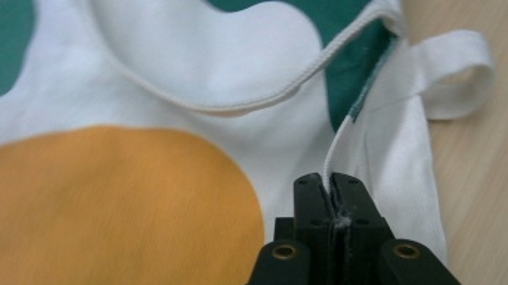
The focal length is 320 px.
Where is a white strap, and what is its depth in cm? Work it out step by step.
Position in the image: (452, 59)
Endpoints: (441, 36), (467, 115)
Apparent size = sqrt((467 - 441)**2 + (115 - 36)**2) = 83 px
Actual size ~ 3.8 cm
Depth = focal length * actual size / apparent size = 320 * 3.8 / 83 = 14.7 cm
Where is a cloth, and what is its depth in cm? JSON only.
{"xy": [120, 195], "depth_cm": 15.8}
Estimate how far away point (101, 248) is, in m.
0.141
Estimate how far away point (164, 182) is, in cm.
16.0
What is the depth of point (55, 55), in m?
0.185
